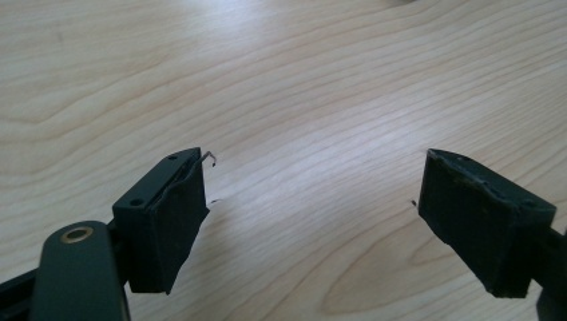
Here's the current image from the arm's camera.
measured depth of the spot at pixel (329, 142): 0.13 metres
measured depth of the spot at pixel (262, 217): 0.12 metres
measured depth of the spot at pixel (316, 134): 0.13 metres
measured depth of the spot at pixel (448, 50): 0.16 metres
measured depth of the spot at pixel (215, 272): 0.11 metres
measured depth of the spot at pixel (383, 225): 0.12 metres
